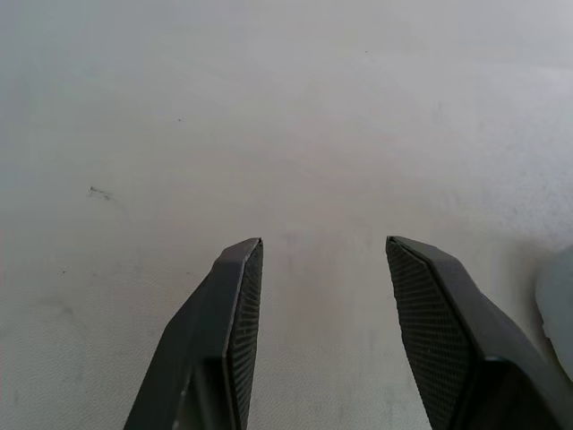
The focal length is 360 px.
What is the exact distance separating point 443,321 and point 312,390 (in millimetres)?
56

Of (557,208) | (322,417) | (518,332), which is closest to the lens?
(518,332)

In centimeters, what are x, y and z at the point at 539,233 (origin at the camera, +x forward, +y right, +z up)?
(17.1, 12.4, -0.8)

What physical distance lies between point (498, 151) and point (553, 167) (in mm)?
33

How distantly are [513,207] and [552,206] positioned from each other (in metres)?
0.024

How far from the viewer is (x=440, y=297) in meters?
0.068

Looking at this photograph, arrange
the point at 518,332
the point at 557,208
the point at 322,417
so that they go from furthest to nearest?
the point at 557,208, the point at 322,417, the point at 518,332

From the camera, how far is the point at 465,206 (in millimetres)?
175

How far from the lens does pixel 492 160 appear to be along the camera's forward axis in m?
0.194

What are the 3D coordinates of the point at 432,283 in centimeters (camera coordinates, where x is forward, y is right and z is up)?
(7.1, 2.9, -1.4)

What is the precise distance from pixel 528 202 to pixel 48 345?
0.722ft

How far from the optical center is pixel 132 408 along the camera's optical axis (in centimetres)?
5.6

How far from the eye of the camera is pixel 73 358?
0.113 m

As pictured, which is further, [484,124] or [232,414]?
[484,124]

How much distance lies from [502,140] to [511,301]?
0.103 metres

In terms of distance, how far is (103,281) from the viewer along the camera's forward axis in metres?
0.126

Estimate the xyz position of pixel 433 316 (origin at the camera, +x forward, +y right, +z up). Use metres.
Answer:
(0.071, 0.030, -0.020)

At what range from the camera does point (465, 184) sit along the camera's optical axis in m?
0.183

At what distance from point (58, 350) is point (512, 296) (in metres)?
0.176

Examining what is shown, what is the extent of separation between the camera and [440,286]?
2.70 inches

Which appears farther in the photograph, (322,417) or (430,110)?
(430,110)

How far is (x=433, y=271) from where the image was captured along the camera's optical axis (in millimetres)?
72

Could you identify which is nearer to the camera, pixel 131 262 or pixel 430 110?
pixel 131 262
